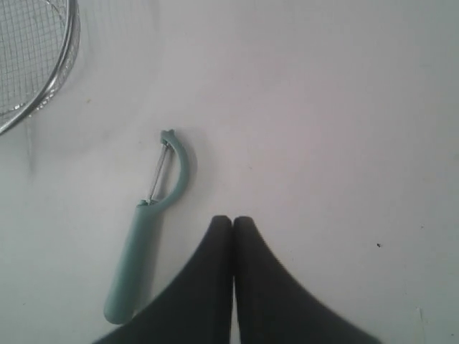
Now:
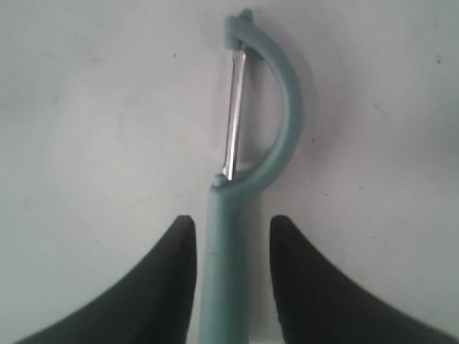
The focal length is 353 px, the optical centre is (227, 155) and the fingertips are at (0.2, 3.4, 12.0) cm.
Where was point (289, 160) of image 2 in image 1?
[177, 200]
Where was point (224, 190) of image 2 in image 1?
[140, 206]
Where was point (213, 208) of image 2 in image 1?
[135, 216]
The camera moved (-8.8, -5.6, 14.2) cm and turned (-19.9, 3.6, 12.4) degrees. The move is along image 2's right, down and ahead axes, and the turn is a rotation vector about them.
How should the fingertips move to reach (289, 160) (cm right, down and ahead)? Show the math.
In image 1: (177, 200)
Lens distortion: small
Without the rotation = (177, 200) rotated by (19.9, -3.6, -12.4) degrees = (151, 89)
Shift in x = 151 - 289 = -138 px
Pixels from centre = 151 - 227 = -76 px
Depth = (focal length × move right - pixels from centre × move ahead) / shift = (353 × (-8.8) - (-76) × 14.2) / (-138) = (-3106.4 - (-1079.2)) / (-138) = -2027.2 / (-138) = 14.7 cm
Right of the camera = (x - centre x) × depth / focal length = (289 - 227) × 14.7 / 353 = 2.6 cm
Down from the camera = (y - centre y) × depth / focal length = (160 - 155) × 14.7 / 353 = 0.2 cm
From the fingertips = (right, down, depth) - fingertips = (2.6, 0.2, 14.7) - (0.2, 3.4, 12.0) = (2.4, -3.2, 2.7) cm
Between the fingers? no
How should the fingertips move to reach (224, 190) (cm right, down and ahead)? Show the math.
In image 1: (140, 206)
Lens distortion: small
Without the rotation = (140, 206) rotated by (19.9, -3.6, -12.4) degrees = (116, 103)
Shift in x = 116 - 224 = -108 px
Pixels from centre = 116 - 227 = -111 px
Depth = (focal length × move right - pixels from centre × move ahead) / shift = (353 × (-8.8) - (-111) × 14.2) / (-108) = (-3106.4 - (-1576.2)) / (-108) = -1530.2 / (-108) = 14.2 cm
Right of the camera = (x - centre x) × depth / focal length = (224 - 227) × 14.2 / 353 = -0.1 cm
Down from the camera = (y - centre y) × depth / focal length = (190 - 155) × 14.2 / 353 = 1.4 cm
From the fingertips = (right, down, depth) - fingertips = (-0.1, 1.4, 14.2) - (0.2, 3.4, 12.0) = (-0.3, -2.0, 2.2) cm
Between the fingers? no
